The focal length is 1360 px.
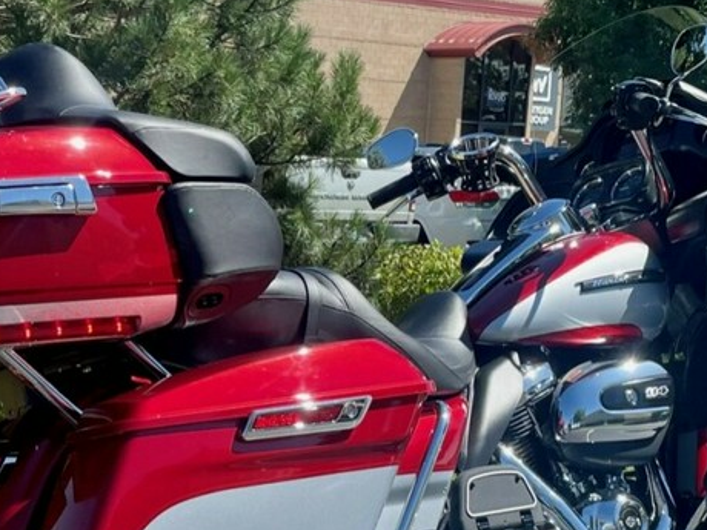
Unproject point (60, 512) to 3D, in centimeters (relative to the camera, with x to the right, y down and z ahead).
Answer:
(-59, 50, 272)

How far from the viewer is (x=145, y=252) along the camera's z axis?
2736mm

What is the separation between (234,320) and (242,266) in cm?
21

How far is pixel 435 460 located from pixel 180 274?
0.86 m

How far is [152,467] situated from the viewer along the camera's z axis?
2710 millimetres

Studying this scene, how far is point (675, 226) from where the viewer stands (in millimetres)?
4113

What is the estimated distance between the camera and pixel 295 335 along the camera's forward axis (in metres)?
3.09

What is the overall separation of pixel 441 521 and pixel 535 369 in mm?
610

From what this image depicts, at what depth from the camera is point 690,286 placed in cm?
412

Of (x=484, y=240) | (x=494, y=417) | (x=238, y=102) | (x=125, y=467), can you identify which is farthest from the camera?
(x=238, y=102)

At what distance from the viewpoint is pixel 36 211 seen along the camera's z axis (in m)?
2.59

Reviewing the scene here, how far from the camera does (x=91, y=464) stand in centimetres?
271

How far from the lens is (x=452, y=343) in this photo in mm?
3462

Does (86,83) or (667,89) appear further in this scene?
(667,89)

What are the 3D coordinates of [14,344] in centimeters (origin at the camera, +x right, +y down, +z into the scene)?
(-66, 16, 263)

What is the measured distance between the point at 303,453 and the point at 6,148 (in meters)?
0.90

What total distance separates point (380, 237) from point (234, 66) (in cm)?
136

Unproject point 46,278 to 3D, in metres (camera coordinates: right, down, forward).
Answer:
(-0.59, 0.03, 2.62)

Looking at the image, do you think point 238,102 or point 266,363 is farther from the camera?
point 238,102

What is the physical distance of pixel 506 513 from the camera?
345 centimetres

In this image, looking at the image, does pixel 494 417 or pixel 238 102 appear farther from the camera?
pixel 238 102

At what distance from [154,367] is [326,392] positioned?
0.38 metres

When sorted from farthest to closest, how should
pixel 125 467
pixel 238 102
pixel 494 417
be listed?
pixel 238 102 > pixel 494 417 > pixel 125 467
